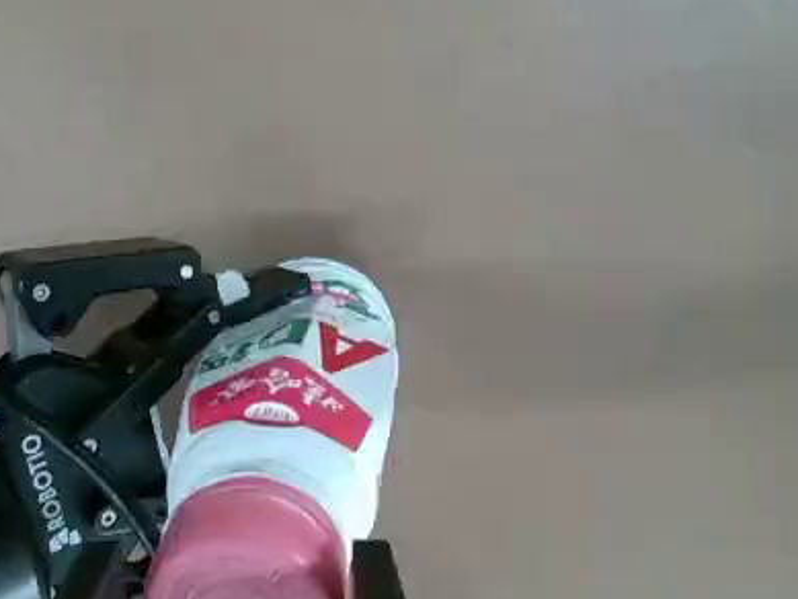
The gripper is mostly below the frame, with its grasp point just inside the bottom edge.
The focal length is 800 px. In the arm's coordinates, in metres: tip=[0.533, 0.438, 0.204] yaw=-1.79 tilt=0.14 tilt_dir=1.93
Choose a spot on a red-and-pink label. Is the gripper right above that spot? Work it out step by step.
Red-and-pink label: pixel (296, 378)
Spot straight below the gripper: (242, 571)
Offset right in the picture: about 0.005 m
Offset up in the picture: about 0.023 m
Picture right, in the arm's axes = (cos(yaw), sin(yaw)) = (cos(-1.79), sin(-1.79)) = (-0.217, -0.976)
Picture up, in the arm's axes = (-sin(yaw), cos(yaw)) = (0.976, -0.217)
Move = offset right * picture right + offset up * picture up = 0.005 * (-0.217, -0.976) + 0.023 * (0.976, -0.217) = (0.021, -0.010) m
Target = tip + move = (0.533, 0.438) + (0.021, -0.010) = (0.554, 0.428) m
Length of the move = sqrt(0.021^2 + (-0.010)^2) = 0.023 m
Lined up (within 0.02 m)? 0.023 >= 0.02, so no
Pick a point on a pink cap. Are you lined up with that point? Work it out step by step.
Pink cap: pixel (241, 589)
Spot straight below the gripper: (242, 571)
Offset right in the picture: about 0.001 m
Offset up in the picture: about 0.000 m
Picture right, in the arm's axes = (cos(yaw), sin(yaw)) = (cos(-1.79), sin(-1.79)) = (-0.217, -0.976)
Picture up, in the arm's axes = (-sin(yaw), cos(yaw)) = (0.976, -0.217)
Move = offset right * picture right + offset up * picture up = 0.001 * (-0.217, -0.976) + 0.000 * (0.976, -0.217) = (0.000, -0.001) m
Target = tip + move = (0.533, 0.438) + (0.000, -0.001) = (0.533, 0.437) m
Length of the move = sqrt(0.000^2 + (-0.001)^2) = 0.001 m
Lined up (within 0.02 m)? 0.001 < 0.02, so yes
